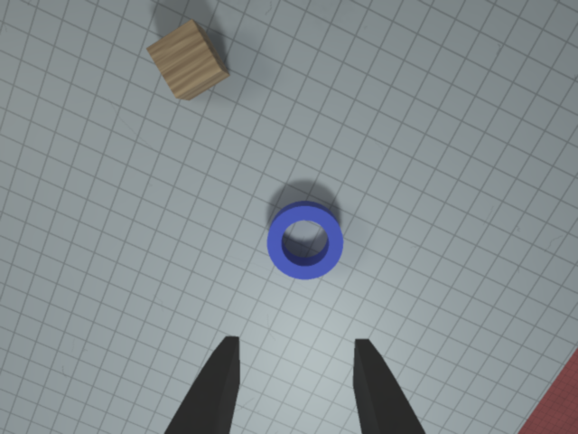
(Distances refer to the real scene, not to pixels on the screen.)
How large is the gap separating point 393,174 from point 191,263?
0.16m

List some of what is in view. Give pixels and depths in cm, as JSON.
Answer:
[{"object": "block", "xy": [188, 61], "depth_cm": 24.4}]

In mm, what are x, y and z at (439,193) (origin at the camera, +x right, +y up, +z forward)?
(103, 16, 290)

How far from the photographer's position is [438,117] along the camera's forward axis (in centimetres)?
27.9

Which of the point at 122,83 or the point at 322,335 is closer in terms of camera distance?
the point at 122,83

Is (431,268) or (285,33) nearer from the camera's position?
(285,33)

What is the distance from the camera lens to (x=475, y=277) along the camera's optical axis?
0.30m

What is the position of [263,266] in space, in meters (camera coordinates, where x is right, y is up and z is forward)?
(-0.019, -0.036, 0.305)

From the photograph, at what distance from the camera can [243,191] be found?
11.54 inches

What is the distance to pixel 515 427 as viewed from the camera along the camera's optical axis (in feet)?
1.08

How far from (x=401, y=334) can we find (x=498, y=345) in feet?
0.24

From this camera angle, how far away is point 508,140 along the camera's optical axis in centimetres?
28.1

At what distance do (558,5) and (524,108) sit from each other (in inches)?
2.50

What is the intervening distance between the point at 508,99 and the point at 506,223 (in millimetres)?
84

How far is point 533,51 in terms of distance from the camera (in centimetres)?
26.8

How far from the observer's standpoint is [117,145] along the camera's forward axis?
0.29 m

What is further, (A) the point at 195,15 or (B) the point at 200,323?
(B) the point at 200,323

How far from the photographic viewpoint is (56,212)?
30.0 centimetres
